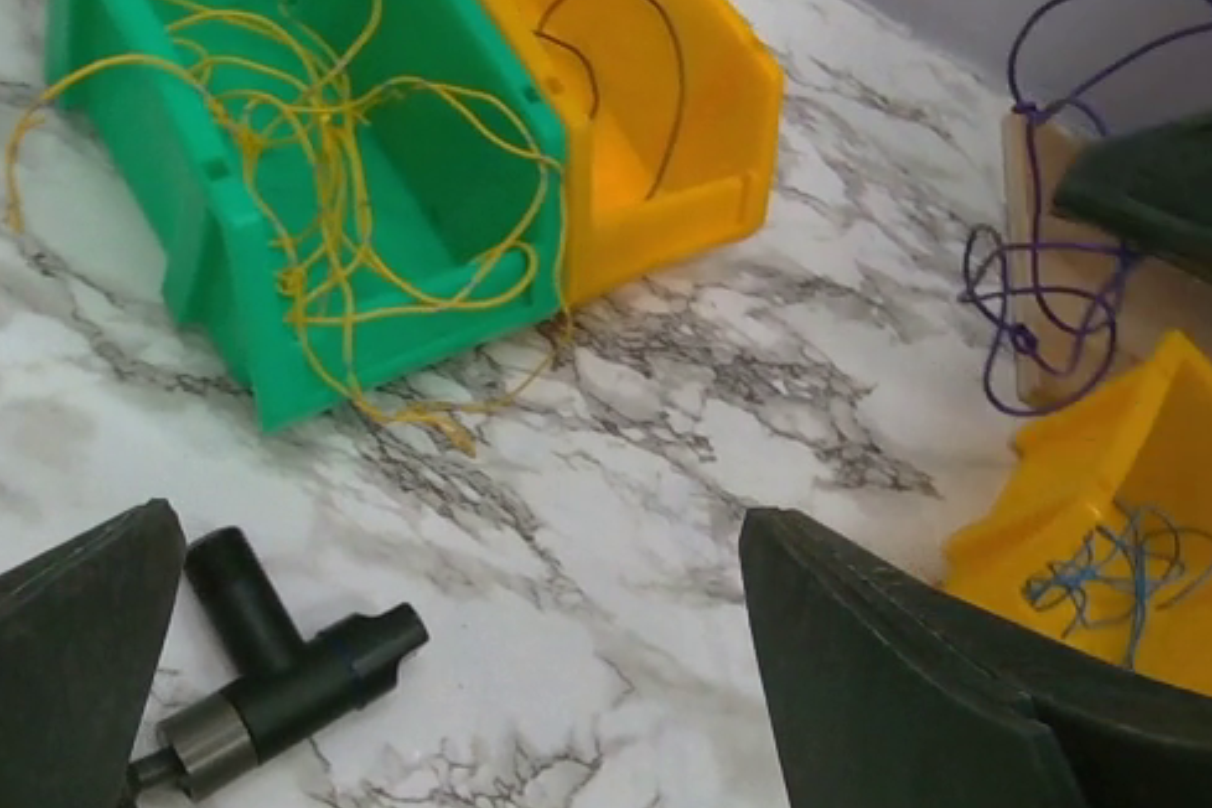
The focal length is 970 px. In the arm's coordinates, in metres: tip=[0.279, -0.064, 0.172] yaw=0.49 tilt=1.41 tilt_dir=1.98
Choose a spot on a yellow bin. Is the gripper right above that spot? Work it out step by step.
Yellow bin: pixel (663, 85)
Spot straight below the gripper: (270, 714)
Gap right in the image ~ 0.133 m
Gap up in the image ~ 0.271 m
Image right, in the arm's axes = (cos(yaw), sin(yaw)) = (cos(0.49), sin(0.49)) = (0.882, 0.471)
Image up, in the arm's axes = (-sin(yaw), cos(yaw)) = (-0.471, 0.882)
Move = gap right * image right + gap up * image up = 0.133 * (0.882, 0.471) + 0.271 * (-0.471, 0.882) = (-0.010, 0.302) m
Target = tip + move = (0.279, -0.064) + (-0.010, 0.302) = (0.269, 0.238) m
Distance to move = sqrt((-0.010)**2 + 0.302**2) = 0.302 m
Lined up (within 0.02 m)? 0.302 >= 0.02, so no
